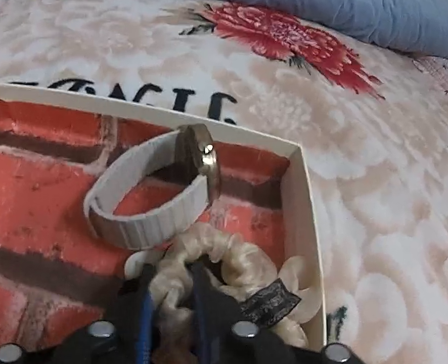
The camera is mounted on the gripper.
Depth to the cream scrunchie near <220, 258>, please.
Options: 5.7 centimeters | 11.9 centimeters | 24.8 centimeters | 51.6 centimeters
11.9 centimeters
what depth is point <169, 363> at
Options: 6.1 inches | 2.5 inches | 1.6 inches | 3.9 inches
3.9 inches
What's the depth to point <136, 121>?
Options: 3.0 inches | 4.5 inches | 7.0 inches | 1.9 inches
7.0 inches
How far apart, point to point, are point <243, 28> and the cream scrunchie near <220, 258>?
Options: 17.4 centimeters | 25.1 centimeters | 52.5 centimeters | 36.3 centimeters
36.3 centimeters
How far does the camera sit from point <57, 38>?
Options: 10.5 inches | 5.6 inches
10.5 inches
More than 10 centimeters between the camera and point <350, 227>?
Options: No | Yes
Yes
